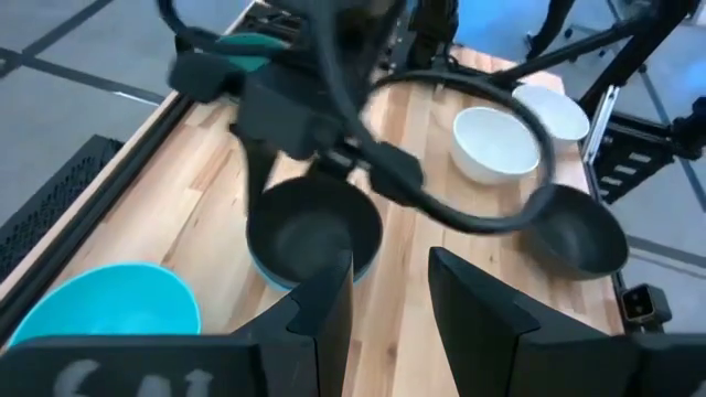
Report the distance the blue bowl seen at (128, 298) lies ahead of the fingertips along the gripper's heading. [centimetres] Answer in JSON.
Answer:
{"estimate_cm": 21.7}
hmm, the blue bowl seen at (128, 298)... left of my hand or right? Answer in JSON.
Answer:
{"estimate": "left"}
